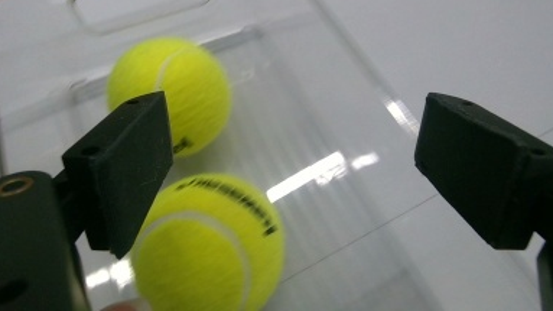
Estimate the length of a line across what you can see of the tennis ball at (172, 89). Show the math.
True size ≈ 6.3 cm
Edge pixels: (123, 55), (224, 125)
Apparent size = √((224 - 123)² + (125 - 55)²) = 123 px
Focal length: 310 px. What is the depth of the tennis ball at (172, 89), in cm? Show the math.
Depth = focal length × true size / apparent size = 310 × 6.3 / 123 = 15.9 cm
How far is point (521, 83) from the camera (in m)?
0.245
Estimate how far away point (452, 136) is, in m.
0.086
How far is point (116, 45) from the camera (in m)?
0.243
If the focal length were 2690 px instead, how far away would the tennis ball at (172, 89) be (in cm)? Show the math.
Depth = focal length × true size / apparent size = 2690 × 6.3 / 123 = 137.8 cm
